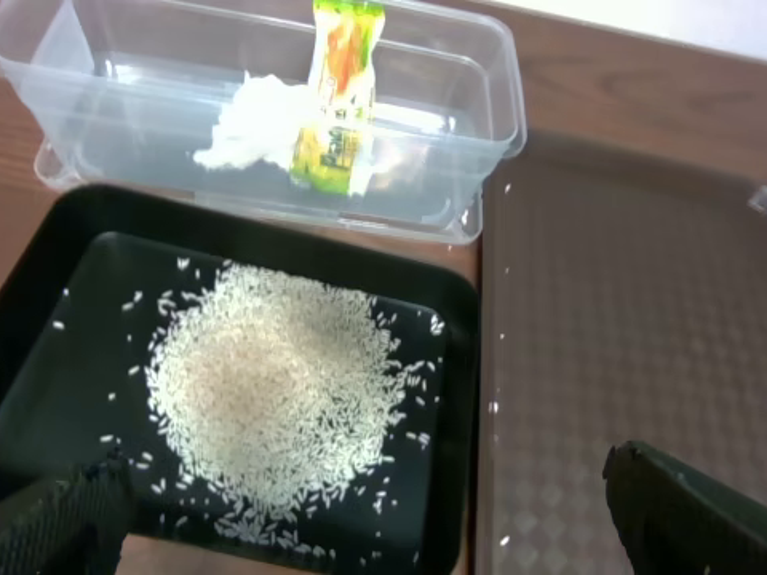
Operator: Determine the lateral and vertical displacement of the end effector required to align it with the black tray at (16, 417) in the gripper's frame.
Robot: 19.8 cm to the left and 12.2 cm down
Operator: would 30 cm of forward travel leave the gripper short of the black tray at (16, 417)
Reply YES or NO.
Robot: NO
